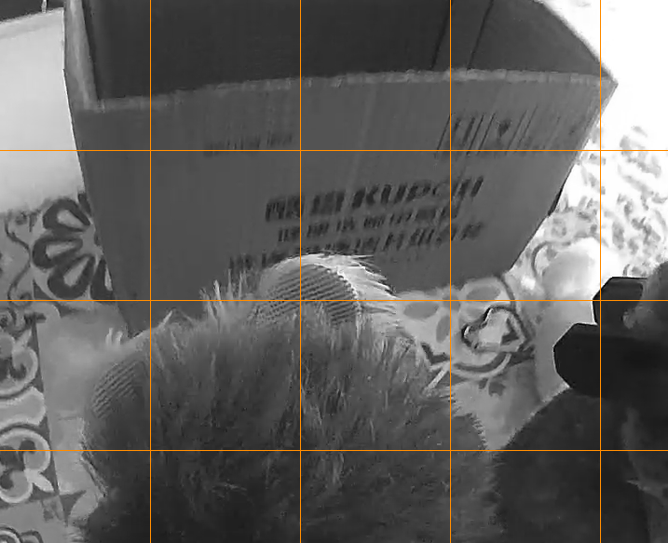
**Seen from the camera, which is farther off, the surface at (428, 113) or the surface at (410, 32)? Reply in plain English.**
Out of the surface at (428, 113) and the surface at (410, 32), the one further from the camera is the surface at (410, 32).

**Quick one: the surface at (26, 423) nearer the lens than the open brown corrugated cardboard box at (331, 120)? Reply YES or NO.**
NO.

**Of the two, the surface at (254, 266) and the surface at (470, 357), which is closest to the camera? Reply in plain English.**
Between the surface at (254, 266) and the surface at (470, 357), the one closer to the camera is the surface at (254, 266).

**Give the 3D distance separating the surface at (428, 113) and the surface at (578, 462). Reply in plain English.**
The actual distance between the surface at (428, 113) and the surface at (578, 462) is close to 0.136 metres.

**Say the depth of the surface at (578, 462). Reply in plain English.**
From the lens, the surface at (578, 462) is about 0.141 metres away.

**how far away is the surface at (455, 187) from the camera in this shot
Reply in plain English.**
Seen from the camera, the surface at (455, 187) lies at a depth of 0.255 metres.

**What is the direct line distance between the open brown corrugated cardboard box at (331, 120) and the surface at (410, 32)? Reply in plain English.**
The segment joining the open brown corrugated cardboard box at (331, 120) and the surface at (410, 32) has a length of 0.185 metres.

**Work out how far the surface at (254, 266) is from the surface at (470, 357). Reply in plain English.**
From the surface at (254, 266) to the surface at (470, 357) it is 0.133 metres.

